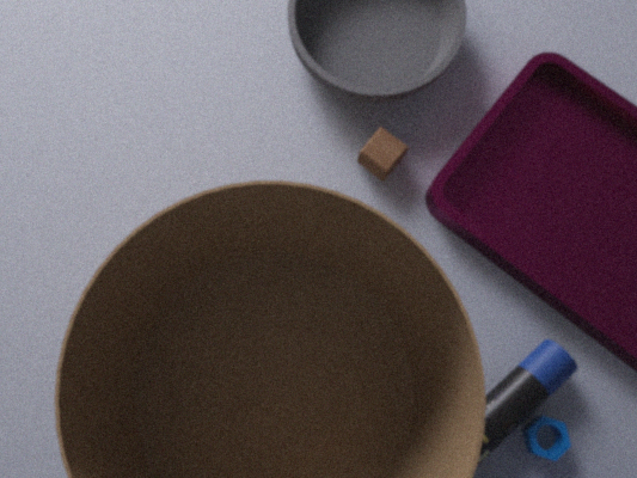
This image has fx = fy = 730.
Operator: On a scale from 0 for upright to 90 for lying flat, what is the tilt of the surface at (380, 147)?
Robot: roughly 90 degrees
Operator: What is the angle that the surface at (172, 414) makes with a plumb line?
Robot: roughly 90 degrees
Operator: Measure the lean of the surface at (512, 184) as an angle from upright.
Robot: roughly 90 degrees
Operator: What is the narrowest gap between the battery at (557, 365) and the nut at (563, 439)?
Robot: roughly 0.005 m
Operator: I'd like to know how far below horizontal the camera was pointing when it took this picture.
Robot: roughly 78 degrees
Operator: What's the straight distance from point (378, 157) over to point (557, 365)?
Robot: roughly 0.138 m
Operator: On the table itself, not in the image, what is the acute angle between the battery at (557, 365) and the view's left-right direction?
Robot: roughly 42 degrees
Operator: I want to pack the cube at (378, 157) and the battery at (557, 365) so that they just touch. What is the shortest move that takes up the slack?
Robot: roughly 0.117 m
